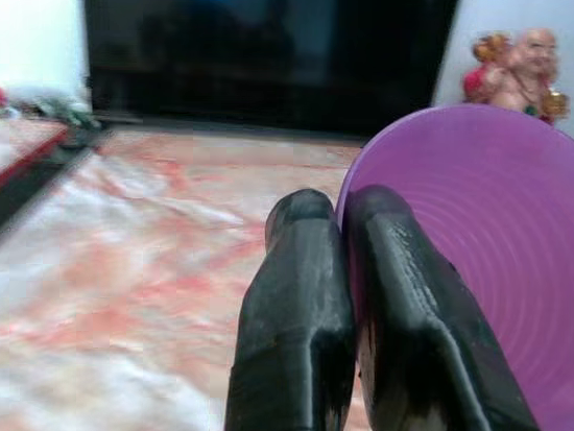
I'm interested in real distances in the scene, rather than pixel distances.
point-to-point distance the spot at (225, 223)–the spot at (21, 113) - 957 mm
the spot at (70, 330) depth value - 330 mm
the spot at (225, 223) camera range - 519 mm
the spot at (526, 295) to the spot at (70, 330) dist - 328 mm
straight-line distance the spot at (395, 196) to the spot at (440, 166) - 39 mm
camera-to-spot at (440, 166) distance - 116 mm
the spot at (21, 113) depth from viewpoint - 1139 mm
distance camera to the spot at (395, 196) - 84 mm
